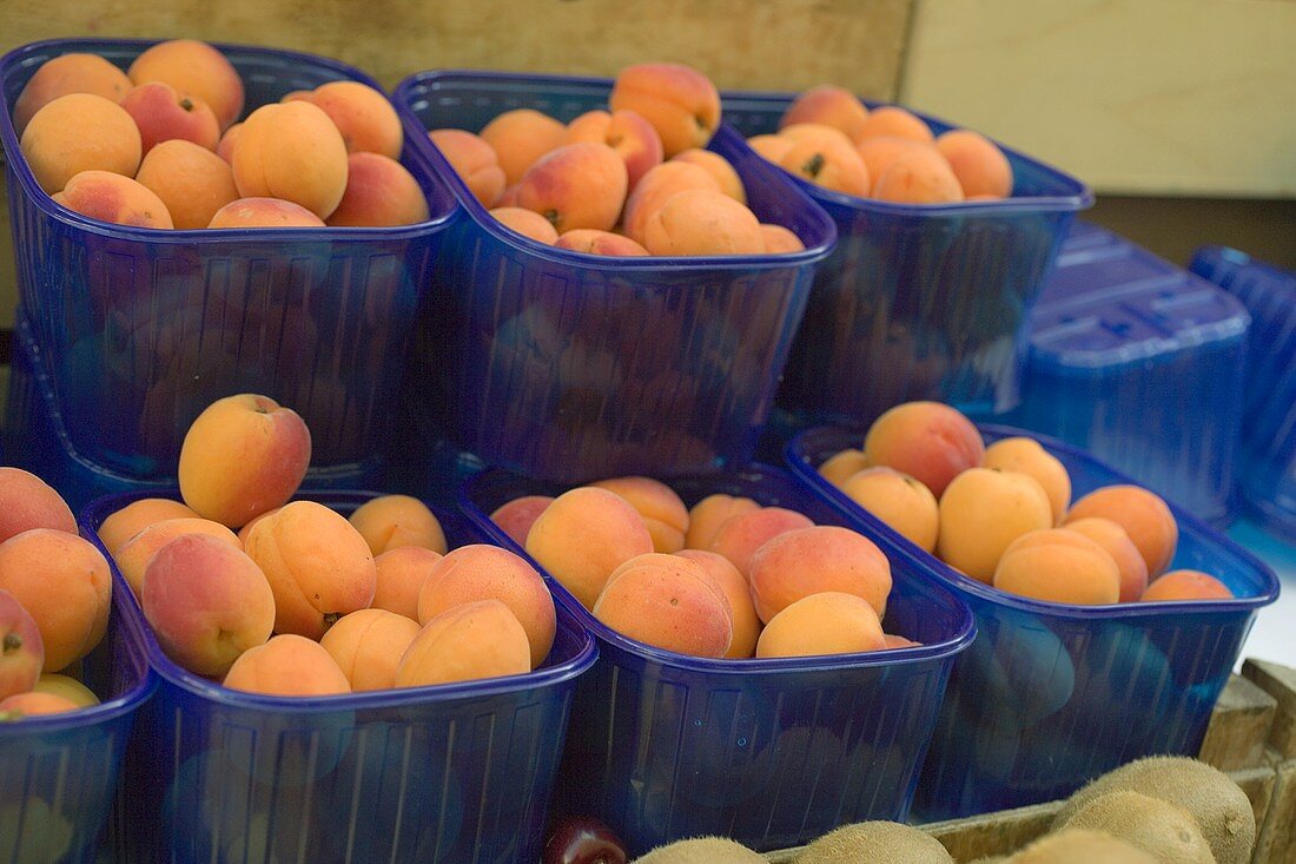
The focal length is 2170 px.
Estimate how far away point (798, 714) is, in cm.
77.3
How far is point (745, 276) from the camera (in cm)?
88.0
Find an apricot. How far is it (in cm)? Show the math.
Location: (668, 606)
Endpoints: (606, 585), (733, 628)
Size in pixels = sqrt((733 - 606)^2 + (628 - 585)^2) = 134 px
Real size: about 4.8 cm
Distance = focal length * real size / size in pixels = 2170 * 4.8 / 134 = 77.7 cm
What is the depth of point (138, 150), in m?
0.873
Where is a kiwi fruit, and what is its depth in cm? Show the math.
Location: (875, 846)
Endpoints: (801, 850), (943, 846)
Size in pixels = sqrt((943 - 801)^2 + (850 - 846)^2) = 142 px
Real size: about 4.9 cm
Distance = focal length * real size / size in pixels = 2170 * 4.9 / 142 = 74.9 cm
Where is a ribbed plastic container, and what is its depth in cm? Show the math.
Location: (748, 710)
Endpoints: (577, 698), (934, 718)
Size in pixels = sqrt((934 - 577)^2 + (718 - 698)^2) = 358 px
Real size: about 12.9 cm
Distance = focal length * real size / size in pixels = 2170 * 12.9 / 358 = 78.2 cm
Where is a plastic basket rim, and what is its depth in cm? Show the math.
Location: (322, 700)
Endpoints: (116, 588), (582, 673)
Size in pixels = sqrt((582 - 116)^2 + (673 - 588)^2) = 474 px
Real size: about 15.4 cm
Distance = focal length * real size / size in pixels = 2170 * 15.4 / 474 = 70.5 cm
